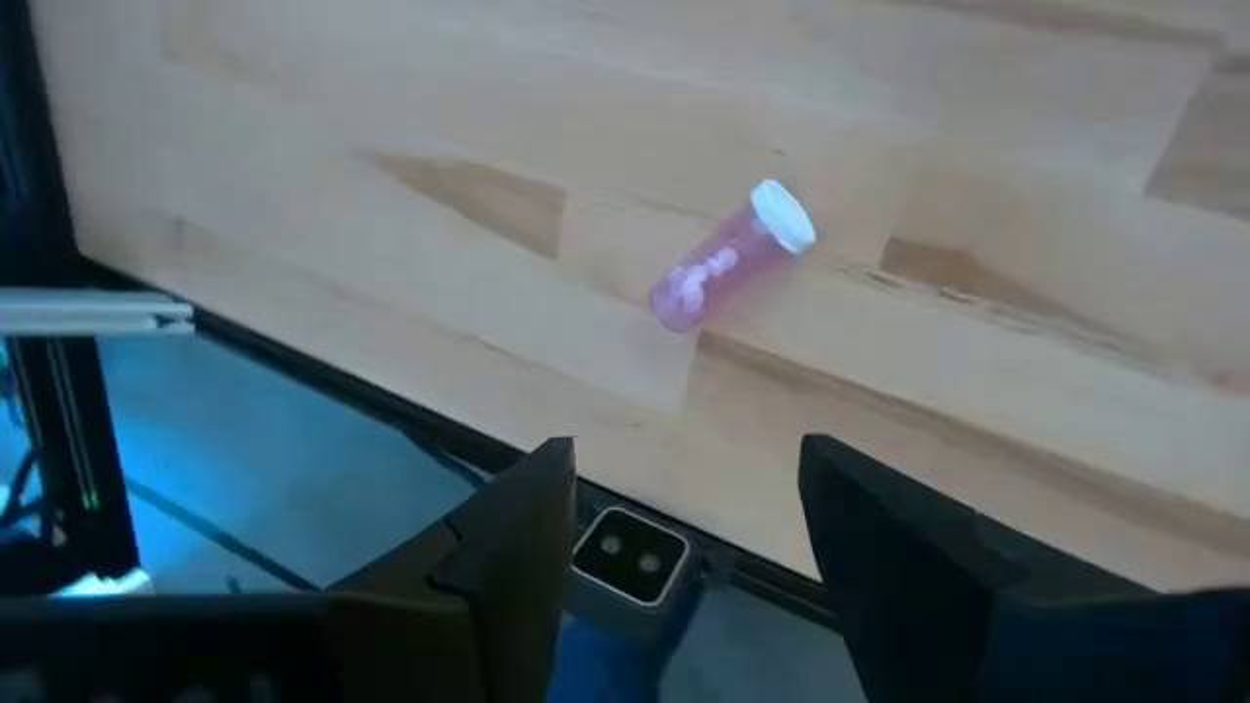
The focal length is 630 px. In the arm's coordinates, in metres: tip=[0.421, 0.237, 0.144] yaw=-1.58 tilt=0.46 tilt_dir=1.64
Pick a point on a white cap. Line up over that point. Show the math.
White cap: pixel (784, 215)
Spot straight below the gripper: (844, 268)
Error right in the picture ≈ -0.019 m
Error up in the picture ≈ 0.020 m
Picture right, in the arm's axes = (cos(yaw), sin(yaw)) = (cos(-1.58), sin(-1.58)) = (-0.009, -1.000)
Picture up, in the arm's axes = (-sin(yaw), cos(yaw)) = (1.000, -0.009)
Move = error right · picture right + error up · picture up = -0.019 · (-0.009, -1.000) + 0.020 · (1.000, -0.009) = (0.020, 0.019) m
Target = tip + move = (0.421, 0.237) + (0.020, 0.019) = (0.441, 0.256) m
Length of the move = √(0.020² + 0.019²) = 0.028 m
Lined up already (within 0.02 m)? 0.028 ≥ 0.02, so no
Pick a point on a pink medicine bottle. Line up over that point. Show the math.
Pink medicine bottle: pixel (727, 254)
Spot straight below the gripper: (844, 268)
Error right in the picture ≈ -0.043 m
Error up in the picture ≈ 0.001 m
Picture right, in the arm's axes = (cos(yaw), sin(yaw)) = (cos(-1.58), sin(-1.58)) = (-0.009, -1.000)
Picture up, in the arm's axes = (-sin(yaw), cos(yaw)) = (1.000, -0.009)
Move = error right · picture right + error up · picture up = -0.043 · (-0.009, -1.000) + 0.001 · (1.000, -0.009) = (0.001, 0.043) m
Target = tip + move = (0.421, 0.237) + (0.001, 0.043) = (0.422, 0.280) m
Length of the move = √(0.001² + 0.043²) = 0.043 m
Lined up already (within 0.02 m)? 0.043 ≥ 0.02, so no
